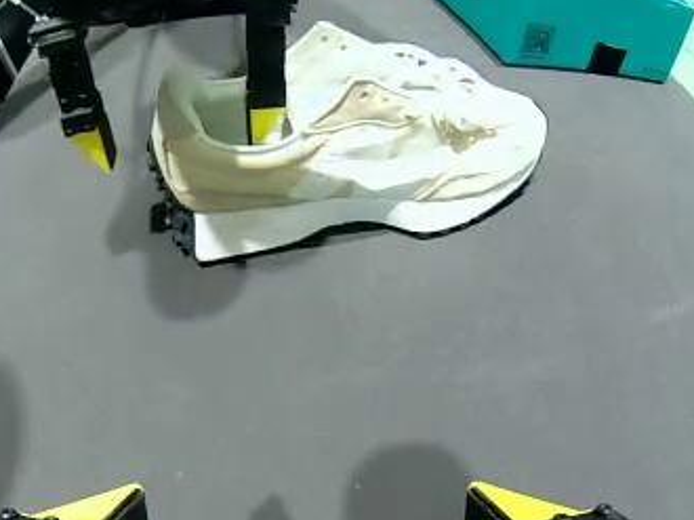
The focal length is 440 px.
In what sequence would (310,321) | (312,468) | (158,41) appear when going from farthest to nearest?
(158,41) > (310,321) > (312,468)

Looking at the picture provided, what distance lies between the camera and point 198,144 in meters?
0.23

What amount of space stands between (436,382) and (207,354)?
139 mm

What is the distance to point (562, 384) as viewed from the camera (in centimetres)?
25.0

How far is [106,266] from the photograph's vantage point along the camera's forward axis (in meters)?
0.29

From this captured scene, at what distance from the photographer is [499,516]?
0.08 metres

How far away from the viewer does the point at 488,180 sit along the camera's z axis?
0.971 ft

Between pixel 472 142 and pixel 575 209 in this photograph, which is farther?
pixel 575 209

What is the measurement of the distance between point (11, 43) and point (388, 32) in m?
1.89

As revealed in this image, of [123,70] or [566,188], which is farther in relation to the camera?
[123,70]

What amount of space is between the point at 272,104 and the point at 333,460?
200 millimetres

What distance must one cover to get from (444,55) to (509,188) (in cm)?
23.5

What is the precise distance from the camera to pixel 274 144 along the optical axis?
236 mm

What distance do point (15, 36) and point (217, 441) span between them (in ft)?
6.94

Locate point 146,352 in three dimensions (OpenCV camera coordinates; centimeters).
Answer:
(-12.6, 5.5, 25.6)

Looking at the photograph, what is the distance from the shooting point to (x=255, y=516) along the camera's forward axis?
20.3 cm

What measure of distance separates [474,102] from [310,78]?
0.351ft

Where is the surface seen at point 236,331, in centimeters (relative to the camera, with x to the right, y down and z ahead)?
(-6.8, 4.3, 26.6)

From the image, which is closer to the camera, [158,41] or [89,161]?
[89,161]

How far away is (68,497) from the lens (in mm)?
198

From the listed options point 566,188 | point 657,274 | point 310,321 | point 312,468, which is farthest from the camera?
point 566,188

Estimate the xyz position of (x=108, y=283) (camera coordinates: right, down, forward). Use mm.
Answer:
(-168, 12, 285)

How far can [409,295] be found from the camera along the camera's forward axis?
0.28m
